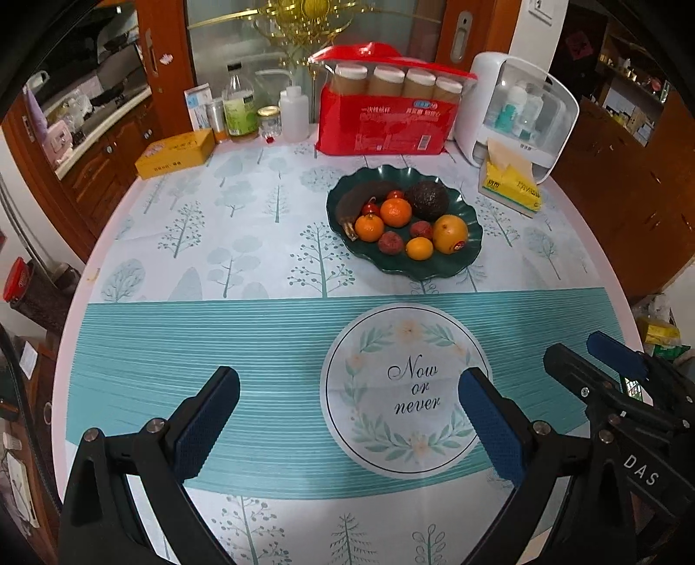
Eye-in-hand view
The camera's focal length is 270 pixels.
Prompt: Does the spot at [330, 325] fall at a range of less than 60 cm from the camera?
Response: yes

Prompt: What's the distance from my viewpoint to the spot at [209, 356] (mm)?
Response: approx. 272 mm

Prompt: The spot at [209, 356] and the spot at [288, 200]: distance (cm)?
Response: approx. 26.7 cm

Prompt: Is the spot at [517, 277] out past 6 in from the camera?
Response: yes

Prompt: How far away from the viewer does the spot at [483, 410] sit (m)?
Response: approx. 0.082 m

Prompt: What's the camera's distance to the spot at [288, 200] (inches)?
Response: approx. 16.0 in

